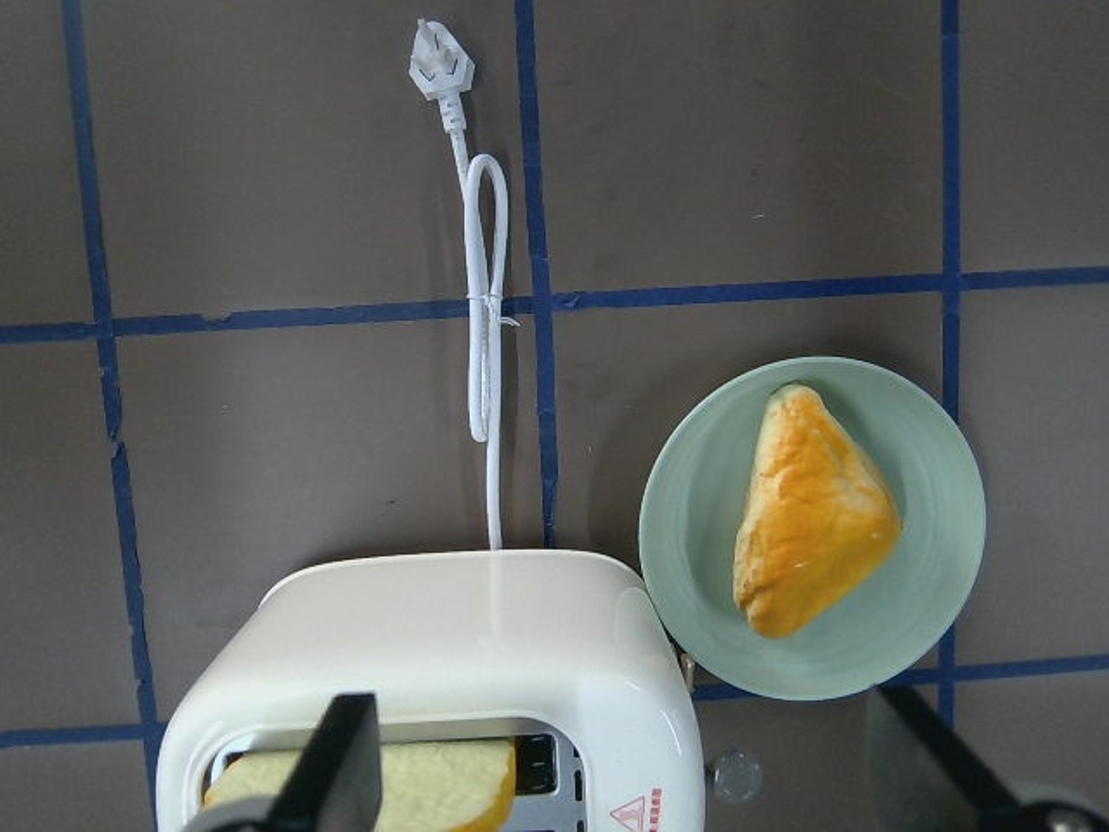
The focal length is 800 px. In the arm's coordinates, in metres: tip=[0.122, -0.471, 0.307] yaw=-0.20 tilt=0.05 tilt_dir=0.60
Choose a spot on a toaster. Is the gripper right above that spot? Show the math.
Toaster: at (453, 640)
Where the gripper would land: (563, 484)
Offset right in the image ~ -0.053 m
Offset up in the image ~ -0.050 m
Image right, in the arm's axes = (cos(yaw), sin(yaw)) = (cos(-0.20), sin(-0.20)) = (0.980, -0.199)
Image up, in the arm's axes = (-sin(yaw), cos(yaw)) = (0.199, 0.980)
Move = offset right * image right + offset up * image up = -0.053 * (0.980, -0.199) + (-0.050) * (0.199, 0.980) = (-0.062, -0.038) m
New position = tip + move = (0.122, -0.471) + (-0.062, -0.038) = (0.060, -0.509) m
Length of the move = sqrt((-0.062)**2 + (-0.038)**2) = 0.073 m
Lined up (within 0.02 m)? 0.073 >= 0.02, so no
